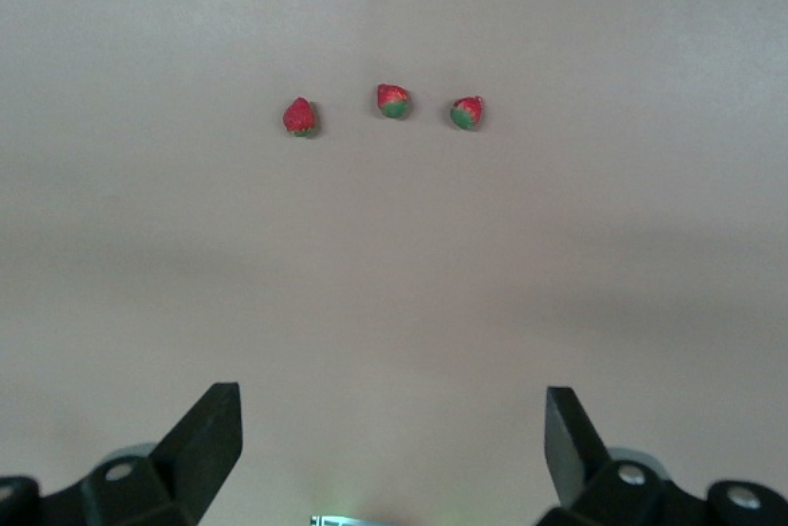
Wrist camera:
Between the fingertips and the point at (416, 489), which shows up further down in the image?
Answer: the point at (416, 489)
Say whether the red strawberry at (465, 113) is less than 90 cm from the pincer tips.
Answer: yes
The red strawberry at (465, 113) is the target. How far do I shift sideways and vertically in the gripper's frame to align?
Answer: 4.8 cm to the right, 11.3 cm up
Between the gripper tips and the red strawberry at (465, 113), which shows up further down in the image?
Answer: the gripper tips
